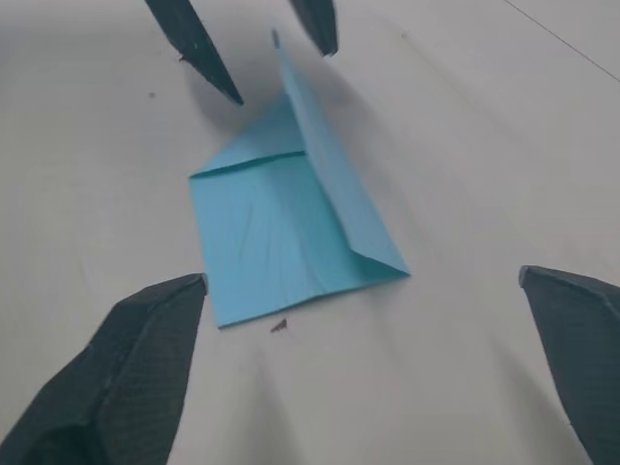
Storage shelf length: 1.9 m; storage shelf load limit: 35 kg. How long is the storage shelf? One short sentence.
The storage shelf is 1.9 m long.
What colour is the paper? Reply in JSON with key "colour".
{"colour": "light blue"}
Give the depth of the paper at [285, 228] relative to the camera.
17.1 centimeters
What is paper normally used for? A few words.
Writing, drawing or folding
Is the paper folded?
Yes, the paper is folded.
